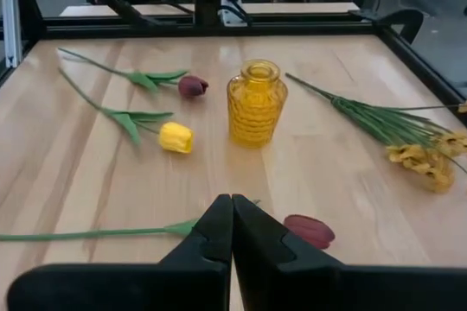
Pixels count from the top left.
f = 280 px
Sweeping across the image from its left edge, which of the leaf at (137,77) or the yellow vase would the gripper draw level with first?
The leaf
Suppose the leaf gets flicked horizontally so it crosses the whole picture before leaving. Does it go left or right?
Right
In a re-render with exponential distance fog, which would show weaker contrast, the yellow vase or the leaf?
The leaf
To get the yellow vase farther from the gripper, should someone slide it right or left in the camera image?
Right
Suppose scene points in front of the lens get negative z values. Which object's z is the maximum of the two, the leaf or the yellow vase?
The yellow vase
